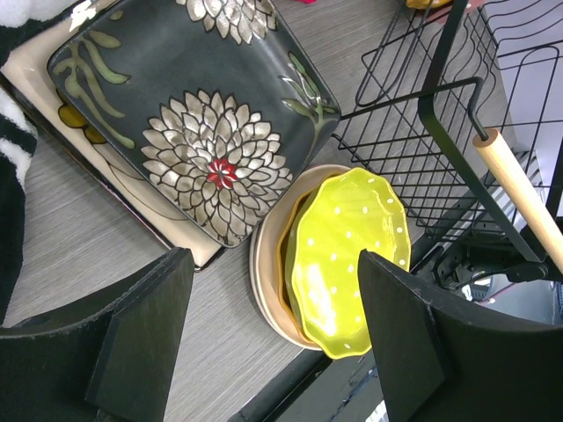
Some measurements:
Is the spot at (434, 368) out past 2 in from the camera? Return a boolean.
True
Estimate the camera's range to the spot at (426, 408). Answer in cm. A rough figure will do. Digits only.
8
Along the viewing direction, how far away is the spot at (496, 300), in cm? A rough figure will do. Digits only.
63
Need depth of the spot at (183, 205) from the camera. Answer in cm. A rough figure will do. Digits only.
27
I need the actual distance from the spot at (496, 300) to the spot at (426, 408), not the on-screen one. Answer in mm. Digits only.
663
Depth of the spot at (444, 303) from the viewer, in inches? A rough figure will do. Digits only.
3
